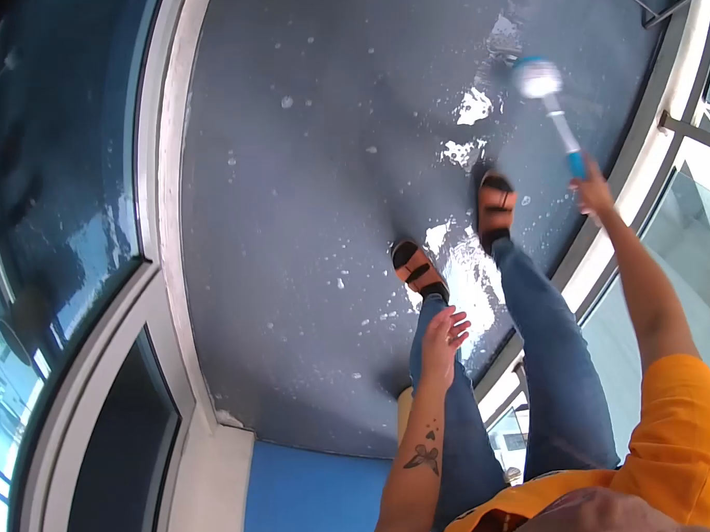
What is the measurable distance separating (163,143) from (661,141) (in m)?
1.285

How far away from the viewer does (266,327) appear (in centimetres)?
107.4

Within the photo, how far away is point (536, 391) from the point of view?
41.5cm

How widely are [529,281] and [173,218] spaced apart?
90.6 cm

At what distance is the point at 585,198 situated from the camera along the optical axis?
41.3 centimetres

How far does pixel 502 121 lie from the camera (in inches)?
26.48

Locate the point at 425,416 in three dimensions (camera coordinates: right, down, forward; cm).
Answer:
(9.6, 21.6, 41.4)

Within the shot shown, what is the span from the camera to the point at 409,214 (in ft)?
2.711

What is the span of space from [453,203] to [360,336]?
54.4 centimetres

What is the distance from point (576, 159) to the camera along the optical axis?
452 mm

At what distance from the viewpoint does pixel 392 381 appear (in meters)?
1.228

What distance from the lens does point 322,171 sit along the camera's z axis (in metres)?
0.770

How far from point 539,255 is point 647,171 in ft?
1.414

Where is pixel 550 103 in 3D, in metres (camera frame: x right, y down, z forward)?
(0.369, -0.338, 0.490)

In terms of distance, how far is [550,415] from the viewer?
37.4cm

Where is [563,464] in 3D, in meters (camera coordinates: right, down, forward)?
(0.314, 0.311, 0.347)

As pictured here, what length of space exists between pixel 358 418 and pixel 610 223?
1338mm

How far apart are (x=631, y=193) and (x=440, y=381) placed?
2.333ft
